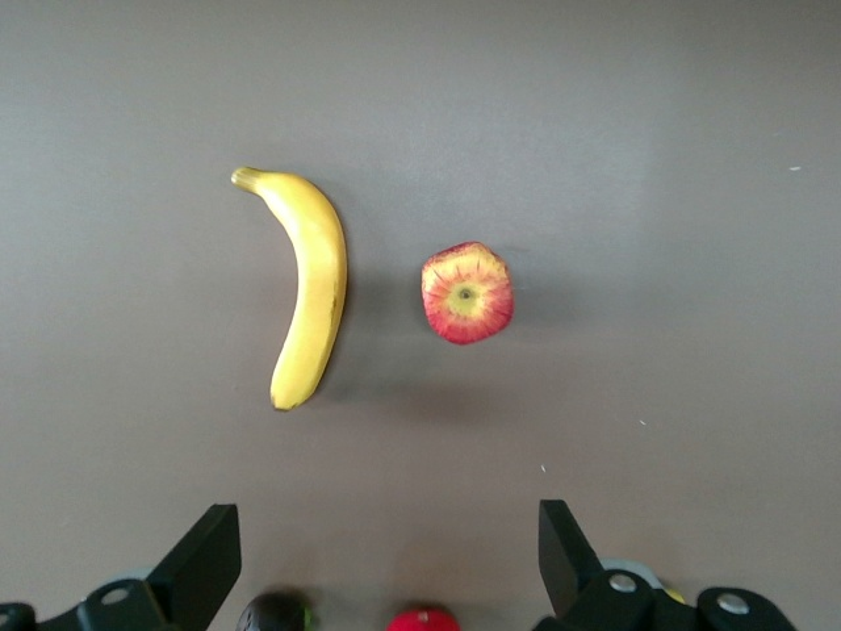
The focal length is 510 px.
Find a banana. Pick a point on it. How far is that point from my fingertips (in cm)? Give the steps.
Where the fingertips would meet: pixel (392, 513), depth ≈ 16.4 cm
Banana: pixel (310, 222), depth ≈ 36.9 cm
Ahead = object depth − fingertip depth = 36.9 − 16.4 = 20.5 cm
Right of the fingertips ≈ -7.2 cm
Down from the fingertips ≈ -13.3 cm
Distance = √(ahead² + right² + down²) = √(20.5² + (-7.2)² + (-13.3)²) = 25.5 cm
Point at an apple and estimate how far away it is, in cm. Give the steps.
Position in the image: (465, 281)
Edge pixels: (455, 246), (478, 339)
Span in the image = √((478 − 455)² + (339 − 246)²) = 96 px
Real span ≈ 6.7 cm
Depth = focal length × real span ÷ span in the image = 510 × 6.7 ÷ 96 = 35.6 cm
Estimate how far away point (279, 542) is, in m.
0.46
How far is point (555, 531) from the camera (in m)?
0.13
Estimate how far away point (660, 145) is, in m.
0.38
